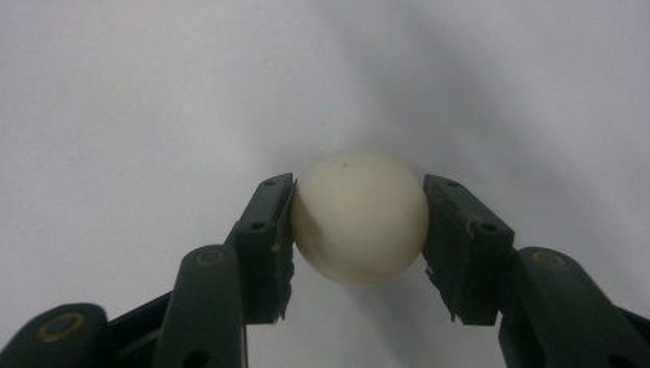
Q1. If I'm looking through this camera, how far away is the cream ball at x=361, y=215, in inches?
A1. 2.9in

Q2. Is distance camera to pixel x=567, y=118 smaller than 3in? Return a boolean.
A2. false

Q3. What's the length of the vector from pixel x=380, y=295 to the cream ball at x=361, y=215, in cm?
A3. 7.7cm

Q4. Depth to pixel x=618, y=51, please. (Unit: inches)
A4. 5.2in

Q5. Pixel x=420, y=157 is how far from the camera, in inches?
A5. 5.3in

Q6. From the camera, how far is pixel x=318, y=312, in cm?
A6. 13.8cm

